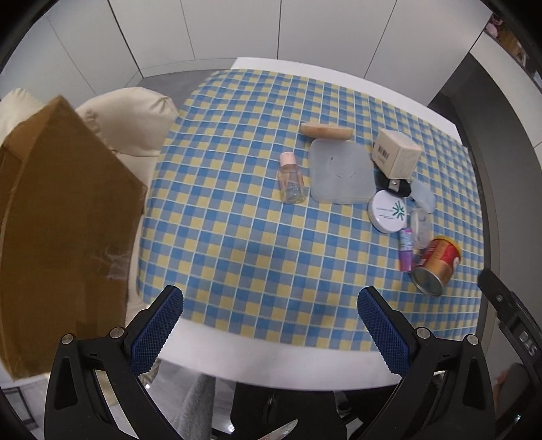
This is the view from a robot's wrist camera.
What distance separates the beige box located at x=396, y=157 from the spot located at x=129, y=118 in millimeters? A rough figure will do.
412

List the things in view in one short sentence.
A round white table with a blue and cream checked cloth holds a small clear bottle, a grey square item, a small white box, a round white item, a can and other small objects, with a large brown box at the left and black gripper fingers in front.

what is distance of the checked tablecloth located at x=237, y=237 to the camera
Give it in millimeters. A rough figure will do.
243

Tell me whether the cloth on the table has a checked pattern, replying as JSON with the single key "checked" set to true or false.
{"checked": true}

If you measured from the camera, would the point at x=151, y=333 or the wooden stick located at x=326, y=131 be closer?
point at x=151, y=333

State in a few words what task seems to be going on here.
Handling small items on a table

